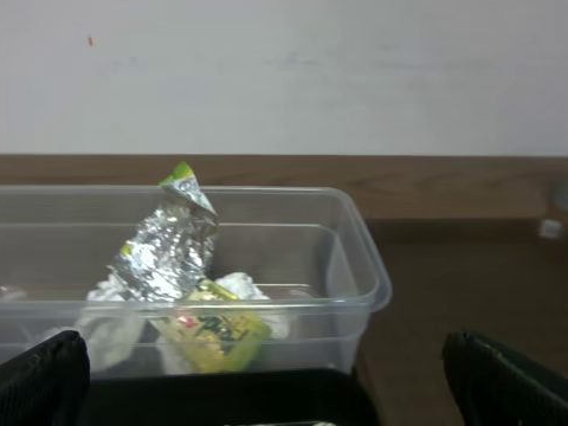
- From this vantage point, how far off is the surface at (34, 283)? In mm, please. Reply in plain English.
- The camera sees the surface at (34, 283) at a depth of 327 millimeters.
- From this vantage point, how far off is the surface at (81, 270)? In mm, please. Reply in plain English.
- The camera sees the surface at (81, 270) at a depth of 328 millimeters.
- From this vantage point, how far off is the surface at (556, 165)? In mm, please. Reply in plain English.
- The camera sees the surface at (556, 165) at a depth of 635 millimeters.
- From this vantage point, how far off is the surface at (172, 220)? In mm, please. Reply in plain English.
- The camera sees the surface at (172, 220) at a depth of 276 millimeters.
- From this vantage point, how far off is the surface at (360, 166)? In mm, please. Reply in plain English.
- The camera sees the surface at (360, 166) at a depth of 597 millimeters.
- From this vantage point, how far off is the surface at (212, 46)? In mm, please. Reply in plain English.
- The camera sees the surface at (212, 46) at a depth of 531 millimeters.
